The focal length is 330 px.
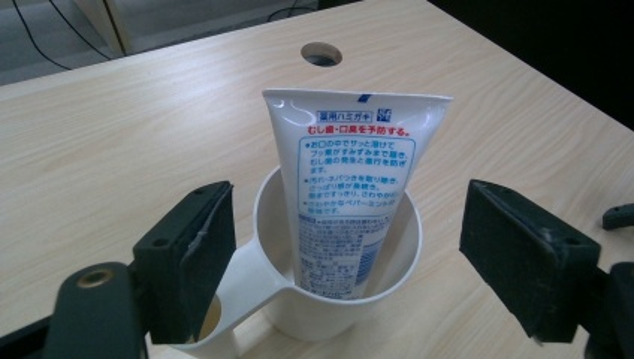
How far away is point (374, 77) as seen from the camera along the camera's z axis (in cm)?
36.9

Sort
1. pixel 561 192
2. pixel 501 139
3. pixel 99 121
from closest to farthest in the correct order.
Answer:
1. pixel 99 121
2. pixel 561 192
3. pixel 501 139

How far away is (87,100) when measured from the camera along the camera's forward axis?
28.8cm

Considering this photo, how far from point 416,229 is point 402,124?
0.056m

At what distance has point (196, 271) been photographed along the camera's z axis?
0.236 ft

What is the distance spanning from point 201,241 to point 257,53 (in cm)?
33.2

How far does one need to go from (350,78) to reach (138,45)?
141.5 cm

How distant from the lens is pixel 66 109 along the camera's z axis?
27.9 cm

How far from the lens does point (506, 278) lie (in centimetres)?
7.9

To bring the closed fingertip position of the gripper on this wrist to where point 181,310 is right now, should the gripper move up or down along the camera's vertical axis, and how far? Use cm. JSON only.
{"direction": "down", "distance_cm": 2.0}

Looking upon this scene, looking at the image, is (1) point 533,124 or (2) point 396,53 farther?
(2) point 396,53

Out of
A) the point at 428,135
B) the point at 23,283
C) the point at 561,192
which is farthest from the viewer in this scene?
the point at 561,192

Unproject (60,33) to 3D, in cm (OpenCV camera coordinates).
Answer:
(-106.1, -60.4, 133.1)

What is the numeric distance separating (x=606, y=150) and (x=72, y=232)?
50.3cm

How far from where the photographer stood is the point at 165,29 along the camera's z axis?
4.940ft

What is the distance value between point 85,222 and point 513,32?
68.7 centimetres

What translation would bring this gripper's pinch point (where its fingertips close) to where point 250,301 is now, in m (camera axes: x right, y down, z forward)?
(-0.033, 0.036, 0.002)

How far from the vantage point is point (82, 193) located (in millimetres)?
236

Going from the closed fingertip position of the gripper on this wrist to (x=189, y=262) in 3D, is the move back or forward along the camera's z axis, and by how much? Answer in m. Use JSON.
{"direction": "back", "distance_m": 0.045}

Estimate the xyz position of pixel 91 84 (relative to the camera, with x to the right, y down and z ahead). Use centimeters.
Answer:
(-21.0, -8.9, 30.0)

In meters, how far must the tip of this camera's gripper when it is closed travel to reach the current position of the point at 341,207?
0.011

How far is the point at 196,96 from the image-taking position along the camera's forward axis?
0.311m

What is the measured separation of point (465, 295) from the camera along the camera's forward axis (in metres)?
0.232

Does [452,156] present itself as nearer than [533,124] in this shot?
Yes

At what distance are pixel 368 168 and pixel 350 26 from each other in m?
0.366

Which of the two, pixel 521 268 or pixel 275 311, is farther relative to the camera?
pixel 275 311

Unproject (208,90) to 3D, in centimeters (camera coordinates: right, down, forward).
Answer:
(-10.6, -8.8, 31.8)
